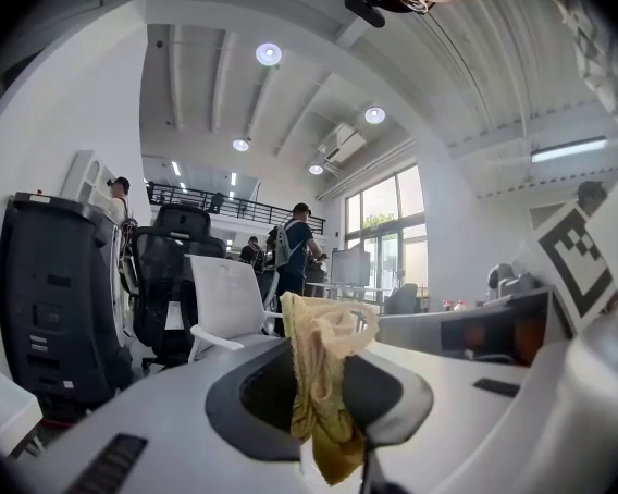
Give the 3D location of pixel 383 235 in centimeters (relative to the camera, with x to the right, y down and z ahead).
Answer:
(237.2, -38.3, 497.8)

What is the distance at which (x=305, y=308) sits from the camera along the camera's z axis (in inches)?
3.63

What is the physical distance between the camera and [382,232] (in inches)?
197.88

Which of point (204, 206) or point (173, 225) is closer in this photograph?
point (173, 225)

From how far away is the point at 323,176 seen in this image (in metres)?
7.091

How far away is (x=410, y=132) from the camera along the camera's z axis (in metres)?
1.344

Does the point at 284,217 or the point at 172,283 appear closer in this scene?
the point at 172,283

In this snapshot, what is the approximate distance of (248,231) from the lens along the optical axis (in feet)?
18.829

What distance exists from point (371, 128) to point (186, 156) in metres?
6.095

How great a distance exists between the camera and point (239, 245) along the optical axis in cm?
583.5

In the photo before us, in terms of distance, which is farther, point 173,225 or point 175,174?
point 175,174

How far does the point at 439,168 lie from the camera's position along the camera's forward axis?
3.195 m

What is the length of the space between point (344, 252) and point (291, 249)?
2.437 ft

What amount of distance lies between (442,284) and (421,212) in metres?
2.002

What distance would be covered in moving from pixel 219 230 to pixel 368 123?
596.5 centimetres

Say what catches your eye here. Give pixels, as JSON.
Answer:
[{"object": "cloth", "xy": [323, 386]}]

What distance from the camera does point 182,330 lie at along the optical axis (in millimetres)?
686

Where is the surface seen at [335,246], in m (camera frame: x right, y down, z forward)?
(1.041, -0.026, 6.371)
